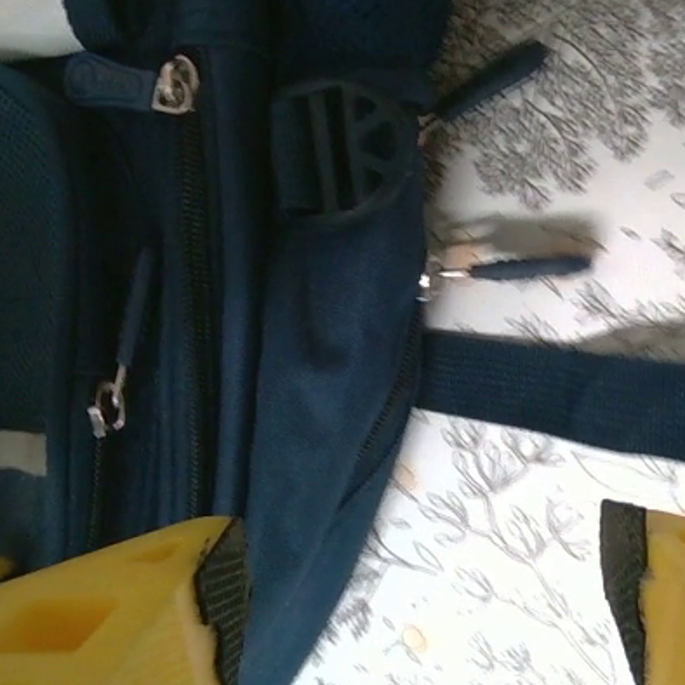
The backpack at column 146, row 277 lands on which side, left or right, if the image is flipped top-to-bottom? left
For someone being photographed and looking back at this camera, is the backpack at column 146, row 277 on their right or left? right
